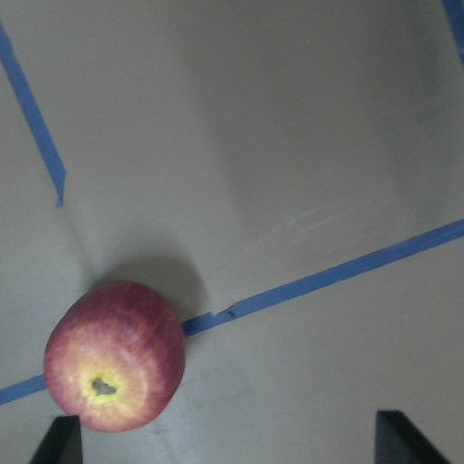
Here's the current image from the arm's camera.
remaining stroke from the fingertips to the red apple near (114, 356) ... 79 millimeters.
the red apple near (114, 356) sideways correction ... 49 millimeters to the left.
